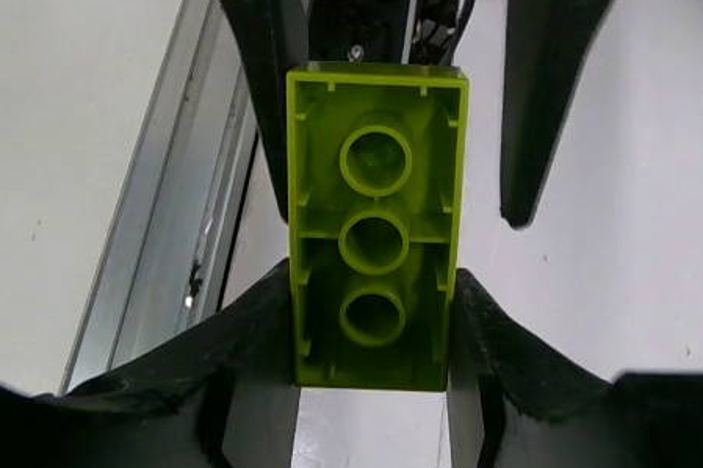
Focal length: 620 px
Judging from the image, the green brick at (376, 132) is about 6.7 cm long.
